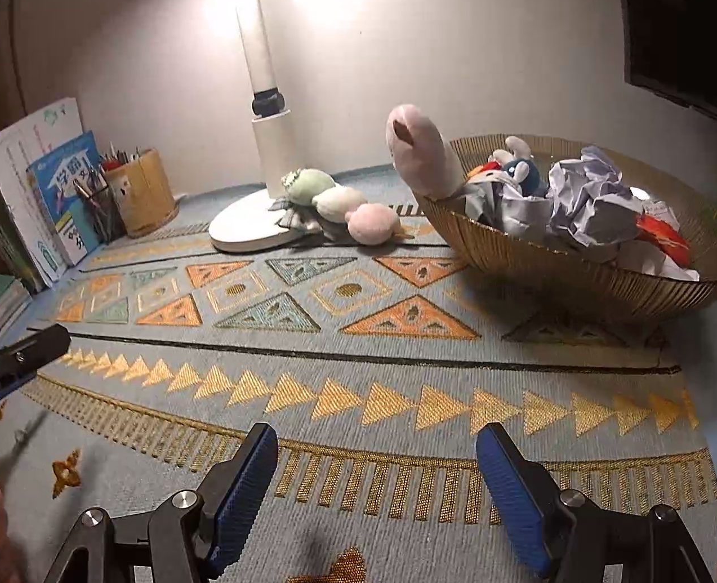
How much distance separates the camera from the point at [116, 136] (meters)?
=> 0.46 meters
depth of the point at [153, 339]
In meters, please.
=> 0.24 meters
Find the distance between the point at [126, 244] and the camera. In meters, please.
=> 0.45 meters
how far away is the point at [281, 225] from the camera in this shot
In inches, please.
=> 12 inches
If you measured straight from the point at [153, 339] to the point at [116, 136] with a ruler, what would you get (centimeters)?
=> 47 centimeters
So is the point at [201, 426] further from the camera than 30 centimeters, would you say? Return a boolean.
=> false
